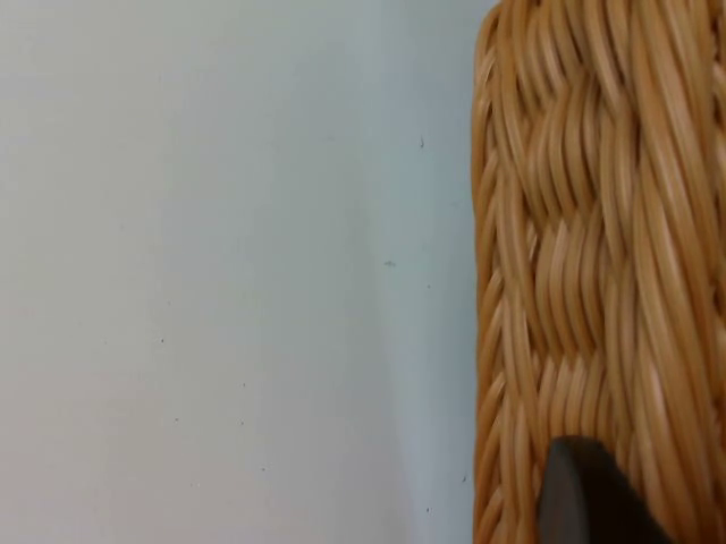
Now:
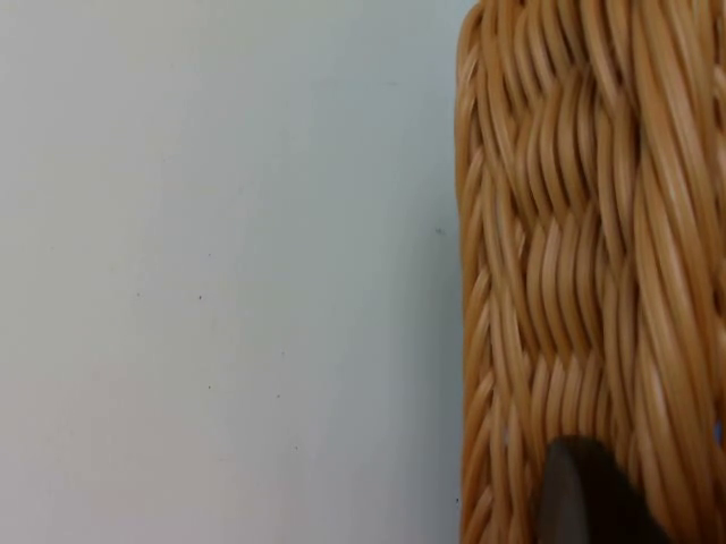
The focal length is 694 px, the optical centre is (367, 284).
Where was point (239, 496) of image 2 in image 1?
[207, 516]
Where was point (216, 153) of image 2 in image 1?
[164, 214]
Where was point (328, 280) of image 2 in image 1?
[279, 316]
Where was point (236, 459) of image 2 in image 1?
[201, 483]
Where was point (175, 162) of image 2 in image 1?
[127, 225]
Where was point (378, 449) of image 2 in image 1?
[340, 466]
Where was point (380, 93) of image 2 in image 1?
[317, 146]
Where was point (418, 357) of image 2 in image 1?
[373, 379]
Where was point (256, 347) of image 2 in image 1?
[214, 381]
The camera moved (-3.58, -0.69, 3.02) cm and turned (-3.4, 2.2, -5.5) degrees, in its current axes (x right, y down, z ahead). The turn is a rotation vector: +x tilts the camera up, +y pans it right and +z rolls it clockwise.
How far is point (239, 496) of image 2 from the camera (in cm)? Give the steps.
In image 1: (207, 516)
Lens distortion: small
Corrected for the turn = (207, 516) rotated by (3.4, -2.2, 5.5) degrees = (162, 456)
Shift in x = 162 - 239 = -77 px
Pixels from centre = 162 - 367 = -205 px
Depth = (focal length * move right - pixels from centre * move ahead) / shift = (694 * (-3.58) - (-205) * 3.02) / (-77) = (-2484.52 - (-619.1)) / (-77) = -1865.42 / (-77) = 24.2 cm
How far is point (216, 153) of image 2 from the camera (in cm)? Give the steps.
In image 1: (164, 214)
Lens distortion: small
Corrected for the turn = (164, 214) rotated by (3.4, -2.2, 5.5) degrees = (143, 150)
Shift in x = 143 - 216 = -73 px
Pixels from centre = 143 - 367 = -224 px
Depth = (focal length * move right - pixels from centre * move ahead) / shift = (694 * (-3.58) - (-224) * 3.02) / (-73) = (-2484.52 - (-676.48)) / (-73) = -1808.04 / (-73) = 24.8 cm
